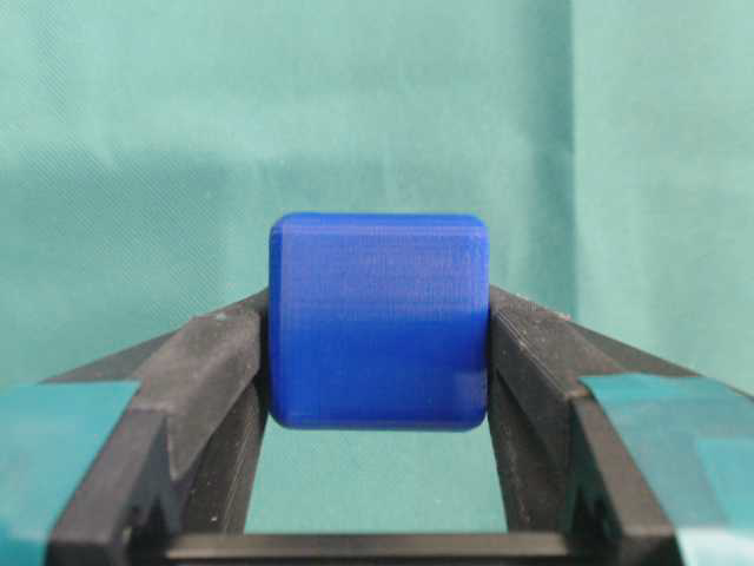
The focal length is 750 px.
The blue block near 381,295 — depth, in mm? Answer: 134 mm
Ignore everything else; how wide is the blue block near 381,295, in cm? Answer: 3.9 cm
